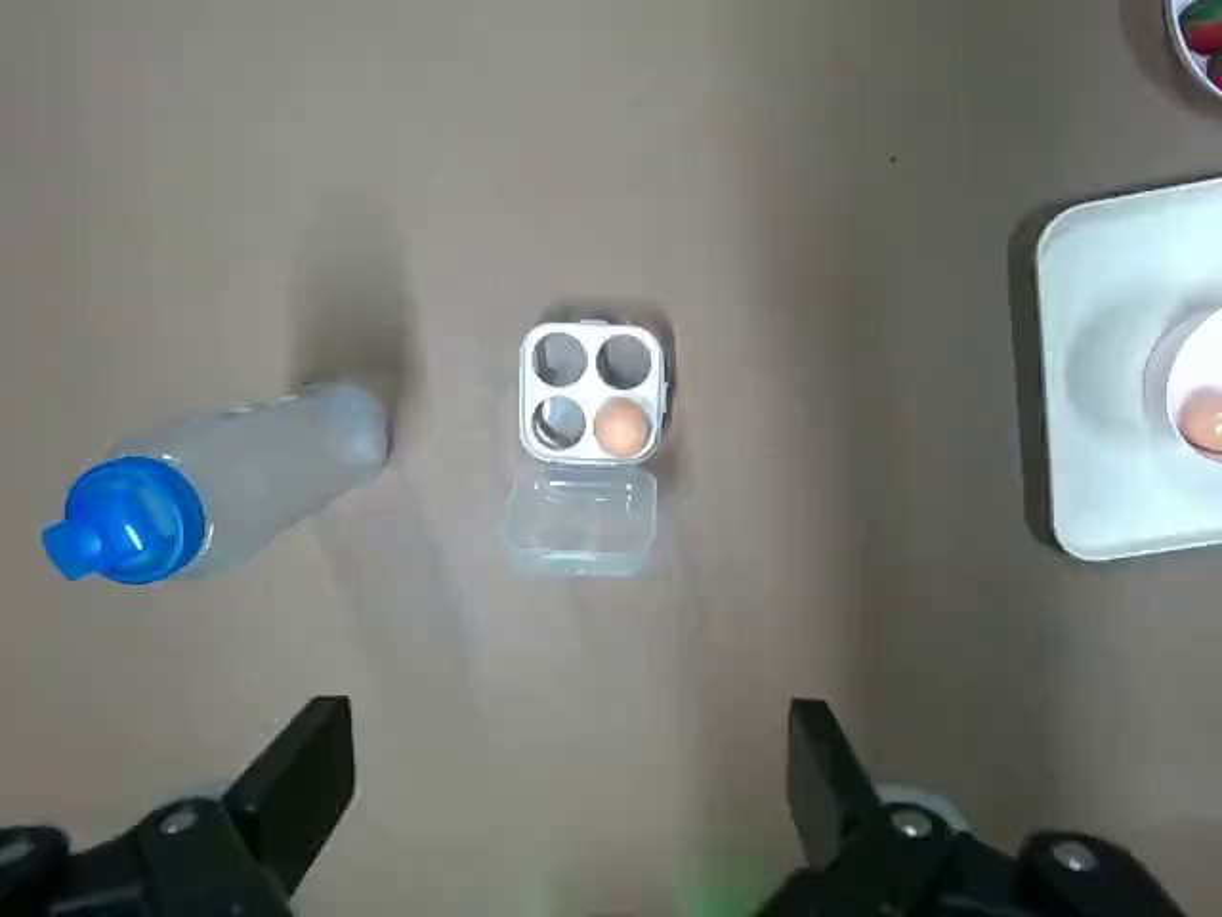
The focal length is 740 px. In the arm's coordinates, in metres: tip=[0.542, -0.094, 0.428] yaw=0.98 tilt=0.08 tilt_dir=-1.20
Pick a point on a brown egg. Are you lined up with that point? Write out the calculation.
Brown egg: pixel (621, 421)
Going straight down, the gripper lands at: (636, 437)
Offset right in the picture ~ -0.011 m
Offset up in the picture ~ 0.011 m
Picture right, in the arm's axes = (cos(yaw), sin(yaw)) = (cos(0.98), sin(0.98)) = (0.557, 0.830)
Picture up, in the arm's axes = (-sin(yaw), cos(yaw)) = (-0.830, 0.557)
Move = offset right * picture right + offset up * picture up = -0.011 * (0.557, 0.830) + 0.011 * (-0.830, 0.557) = (-0.015, -0.003) m
New position = tip + move = (0.542, -0.094) + (-0.015, -0.003) = (0.527, -0.097) m
Length of the move = sqrt((-0.015)**2 + (-0.003)**2) = 0.015 m
Lined up (within 0.02 m)? 0.015 < 0.02, so yes
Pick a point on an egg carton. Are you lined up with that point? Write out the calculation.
Egg carton: pixel (579, 363)
Going straight down, the gripper lands at: (636, 437)
Offset right in the picture ~ -0.043 m
Offset up in the picture ~ 0.050 m
Picture right, in the arm's axes = (cos(yaw), sin(yaw)) = (cos(0.98), sin(0.98)) = (0.557, 0.830)
Picture up, in the arm's axes = (-sin(yaw), cos(yaw)) = (-0.830, 0.557)
Move = offset right * picture right + offset up * picture up = -0.043 * (0.557, 0.830) + 0.050 * (-0.830, 0.557) = (-0.065, -0.008) m
New position = tip + move = (0.542, -0.094) + (-0.065, -0.008) = (0.477, -0.102) m
Length of the move = sqrt((-0.065)**2 + (-0.008)**2) = 0.065 m
Lined up (within 0.02 m)? 0.065 >= 0.02, so no
